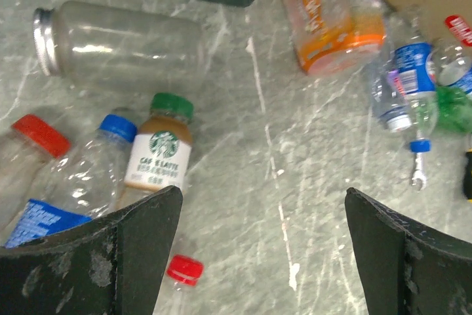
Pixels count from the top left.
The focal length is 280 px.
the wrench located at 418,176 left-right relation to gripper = right
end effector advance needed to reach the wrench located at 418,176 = 202 mm
